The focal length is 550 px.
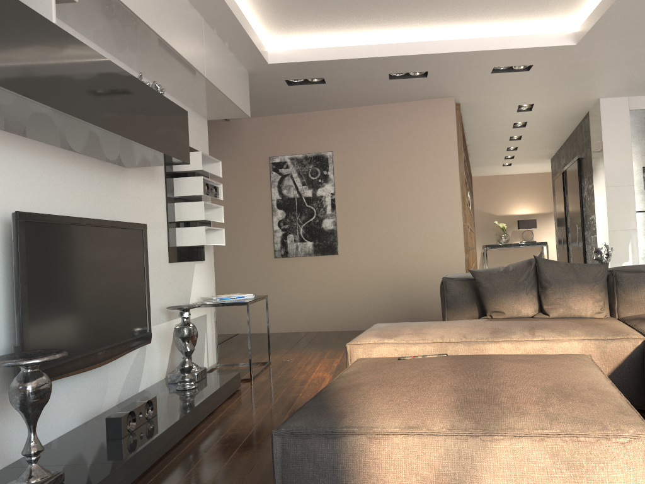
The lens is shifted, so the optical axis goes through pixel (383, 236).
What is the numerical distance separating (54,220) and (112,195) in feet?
2.65

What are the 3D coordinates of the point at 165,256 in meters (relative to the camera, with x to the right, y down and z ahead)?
(-1.50, 0.14, 3.81)

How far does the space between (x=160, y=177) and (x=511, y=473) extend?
317 cm

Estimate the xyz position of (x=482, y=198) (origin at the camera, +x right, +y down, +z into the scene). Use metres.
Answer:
(2.35, -0.90, 13.10)

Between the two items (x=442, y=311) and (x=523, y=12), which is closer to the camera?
(x=442, y=311)

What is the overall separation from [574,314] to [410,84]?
10.2 feet

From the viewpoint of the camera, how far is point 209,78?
3773 mm

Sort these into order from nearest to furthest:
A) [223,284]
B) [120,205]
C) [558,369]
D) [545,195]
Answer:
[558,369] → [120,205] → [223,284] → [545,195]

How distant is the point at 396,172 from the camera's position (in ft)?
20.1

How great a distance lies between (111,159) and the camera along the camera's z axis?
119 inches

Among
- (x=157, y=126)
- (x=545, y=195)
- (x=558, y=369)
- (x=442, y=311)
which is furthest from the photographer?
(x=545, y=195)

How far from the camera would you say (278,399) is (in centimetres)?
341

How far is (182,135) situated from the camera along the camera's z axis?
322 centimetres

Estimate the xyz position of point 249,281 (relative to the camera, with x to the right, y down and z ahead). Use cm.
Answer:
(-155, 52, 644)

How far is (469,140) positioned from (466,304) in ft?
17.8

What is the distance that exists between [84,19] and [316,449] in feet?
7.90

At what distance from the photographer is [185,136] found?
3269 mm

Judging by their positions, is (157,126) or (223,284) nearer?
(157,126)

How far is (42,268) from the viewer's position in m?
2.27

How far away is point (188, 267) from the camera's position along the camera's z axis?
422 cm

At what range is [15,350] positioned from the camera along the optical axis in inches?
83.9

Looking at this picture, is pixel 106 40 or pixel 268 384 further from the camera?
pixel 268 384

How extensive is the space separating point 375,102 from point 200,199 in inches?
99.3
